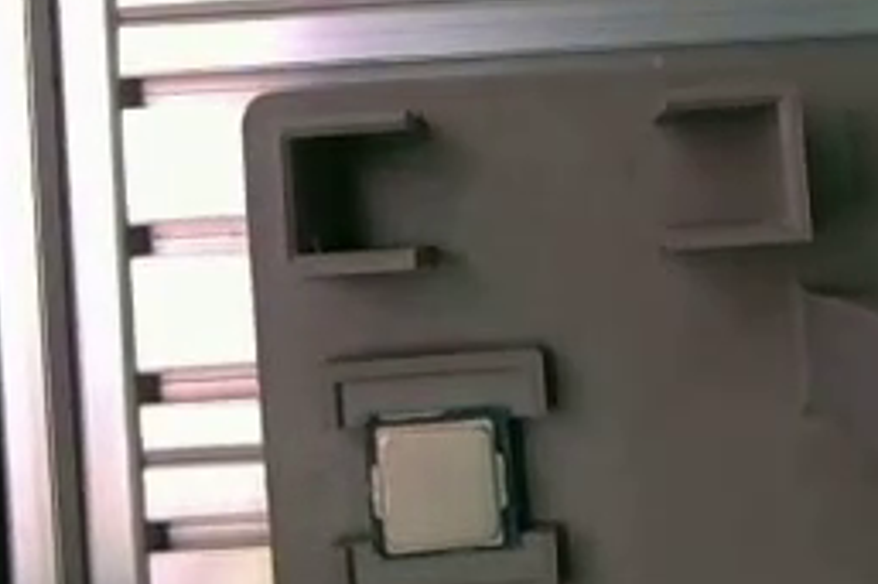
Question: Please work out how wide the small silver-topped square cpu at x=439, y=479 is. Give it in cm. Use a full sentence.
Answer: In reality, the small silver-topped square cpu at x=439, y=479 is 3.5 centimetres wide.

Question: How far is the small silver-topped square cpu at x=439, y=479 from where the picture was taken? Give it in cm. Use a full sentence.
Answer: The small silver-topped square cpu at x=439, y=479 sits 34.5 centimetres from the camera.

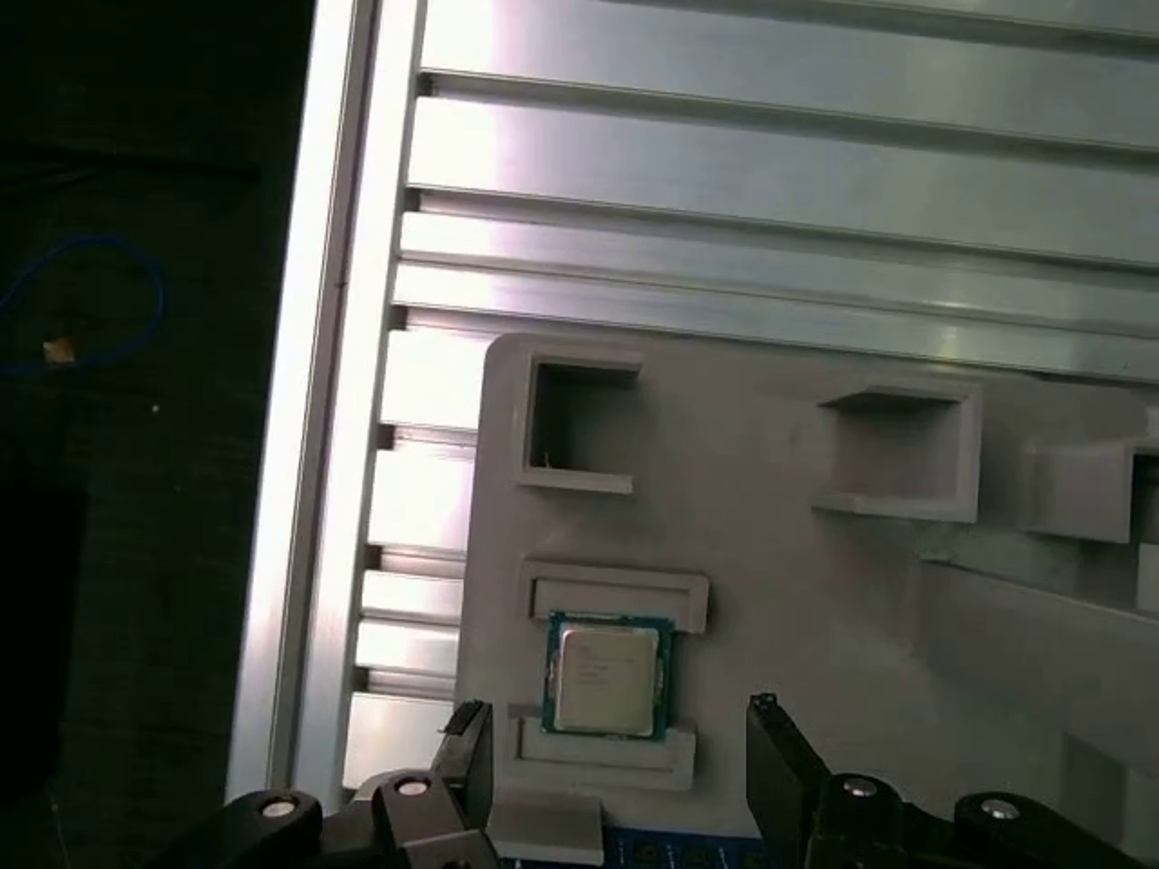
Question: How far is the small silver-topped square cpu at x=605, y=661 from where the picture was taken? Give it in cm. Use a full sentence.
Answer: The small silver-topped square cpu at x=605, y=661 sits 21.5 centimetres from the camera.

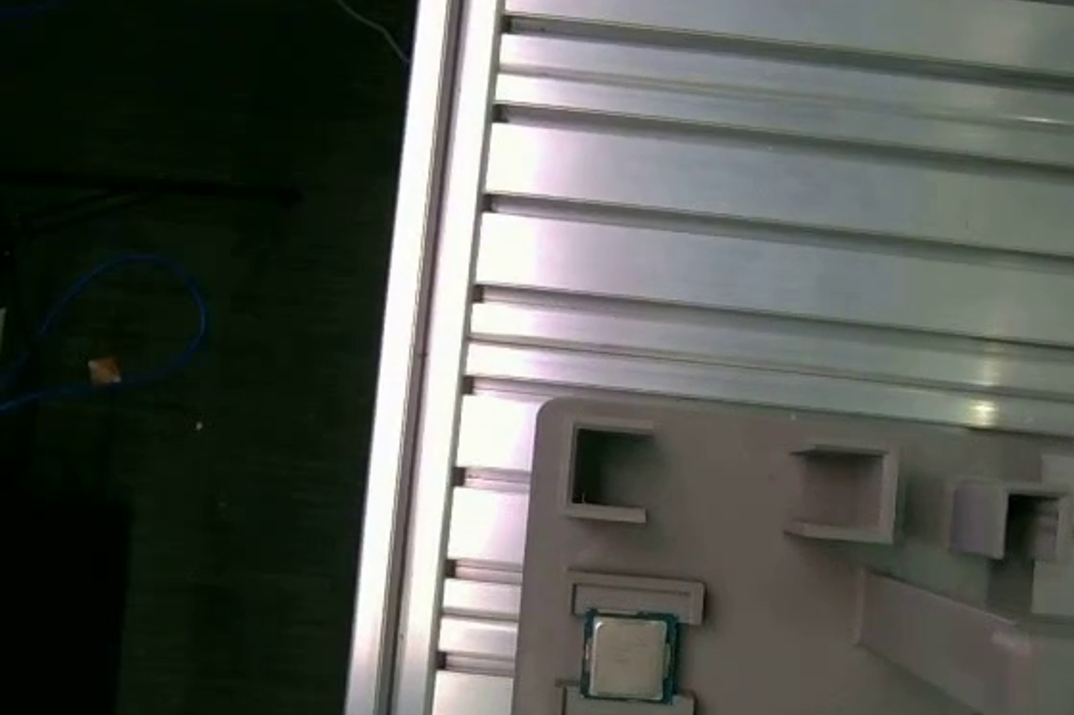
Question: How far is the small silver-topped square cpu at x=629, y=646 from where the picture was taken? Give it in cm. Use a full sentence.
Answer: The small silver-topped square cpu at x=629, y=646 sits 30.9 centimetres from the camera.

